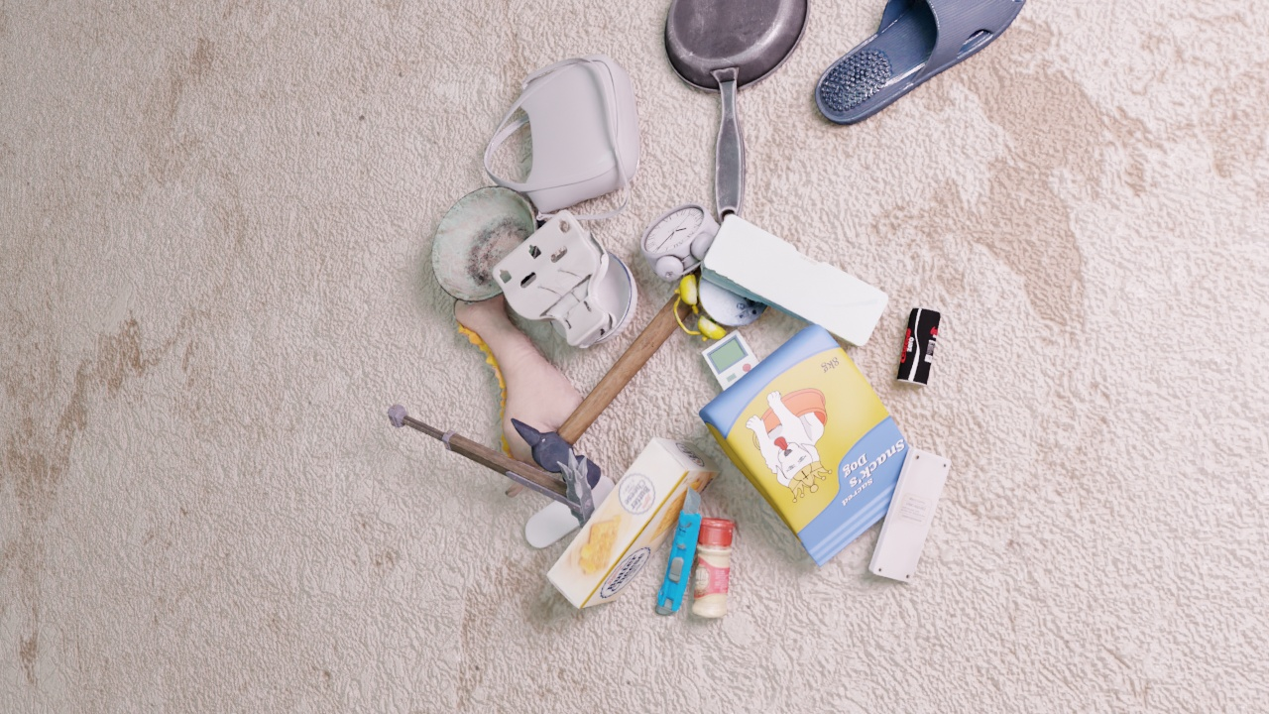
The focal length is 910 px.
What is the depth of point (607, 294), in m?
1.090
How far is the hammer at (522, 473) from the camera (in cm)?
109.9
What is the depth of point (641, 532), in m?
1.012
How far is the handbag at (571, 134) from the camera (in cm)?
116.2
